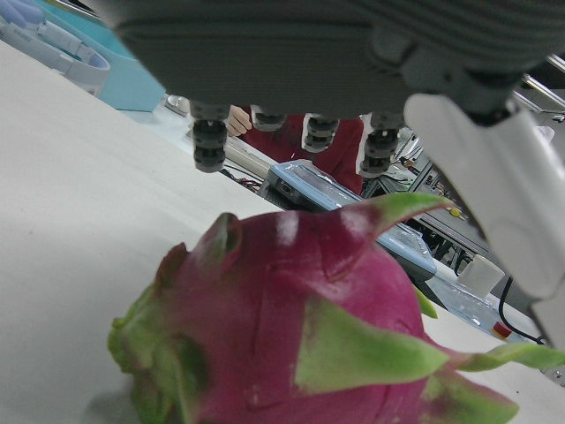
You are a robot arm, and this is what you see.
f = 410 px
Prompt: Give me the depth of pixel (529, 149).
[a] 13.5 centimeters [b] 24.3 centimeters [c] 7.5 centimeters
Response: c

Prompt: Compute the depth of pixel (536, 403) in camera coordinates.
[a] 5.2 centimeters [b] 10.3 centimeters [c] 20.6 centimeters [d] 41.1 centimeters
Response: d

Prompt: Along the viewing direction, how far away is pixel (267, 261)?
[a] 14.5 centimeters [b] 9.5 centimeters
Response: a

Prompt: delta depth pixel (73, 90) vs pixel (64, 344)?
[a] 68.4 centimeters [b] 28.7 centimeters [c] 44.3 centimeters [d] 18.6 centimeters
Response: b

